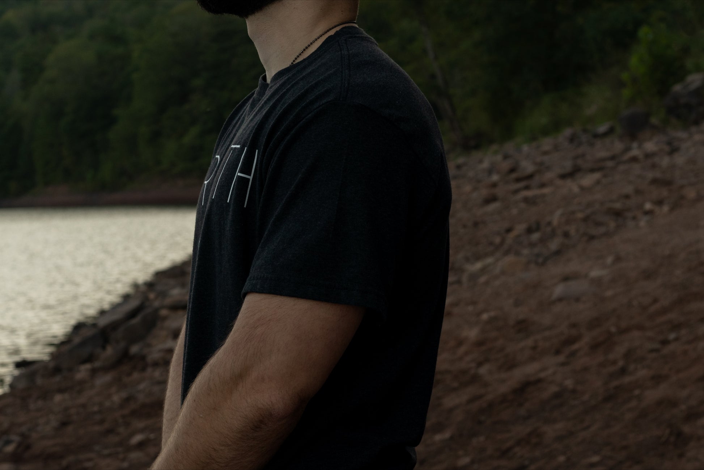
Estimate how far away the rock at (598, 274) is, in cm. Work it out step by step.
Endpoints: (587, 276), (609, 270)
Real size ≈ 19.6 cm
Size in the image = √((609 − 587)² + (276 − 270)²) = 23 px
Focal length ≈ 730 px
Distance from the camera = focal length × real size ÷ size in the image = 730 × 19.6 ÷ 23 = 622.1 cm
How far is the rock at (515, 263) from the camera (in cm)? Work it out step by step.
Endpoints: (498, 264), (527, 264)
Real size ≈ 30.3 cm
Size in the image = 527 − 498 = 29 px
Distance from the camera = focal length × real size ÷ size in the image = 730 × 30.3 ÷ 29 = 762.7 cm
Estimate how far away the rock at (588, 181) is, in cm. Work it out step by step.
Endpoints: (580, 188), (601, 172)
Real size ≈ 35.7 cm
Size in the image = √((601 − 580)² + (188 − 172)²) = 26 px
Distance from the camera = focal length × real size ÷ size in the image = 730 × 35.7 ÷ 26 = 1002.3 cm
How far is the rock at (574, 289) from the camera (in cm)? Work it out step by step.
Endpoints: (551, 295), (592, 289)
Real size ≈ 34.8 cm
Size in the image = √((592 − 551)² + (295 − 289)²) = 41 px
Distance from the camera = focal length × real size ÷ size in the image = 730 × 34.8 ÷ 41 = 619.6 cm
